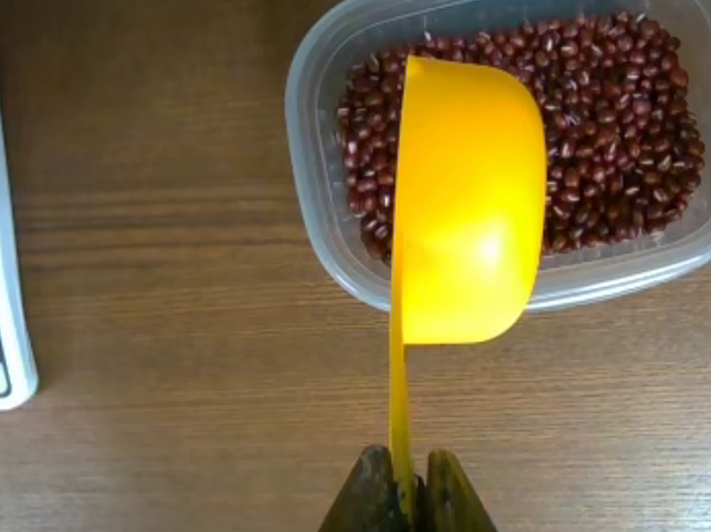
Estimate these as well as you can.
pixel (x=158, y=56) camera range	32 centimeters
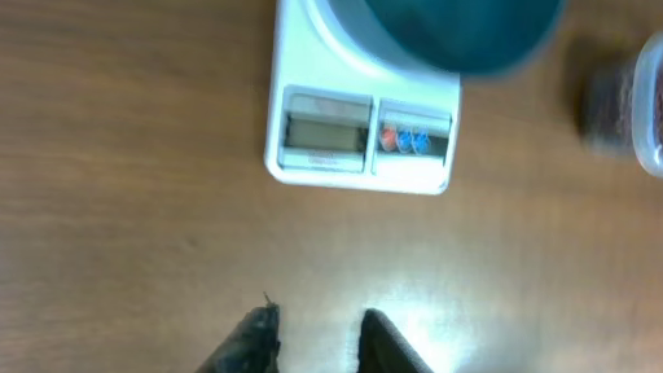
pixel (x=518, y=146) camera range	40 centimeters
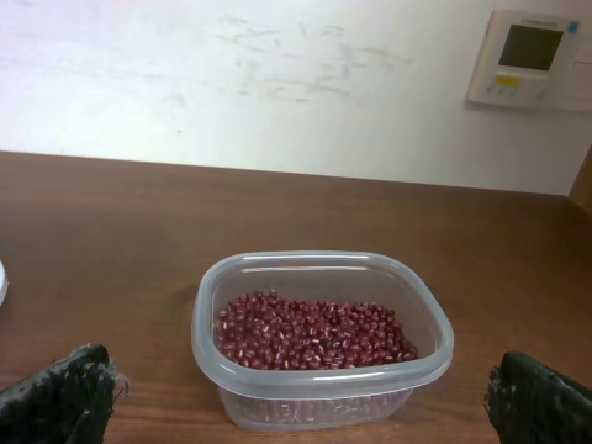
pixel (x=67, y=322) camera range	32 centimeters
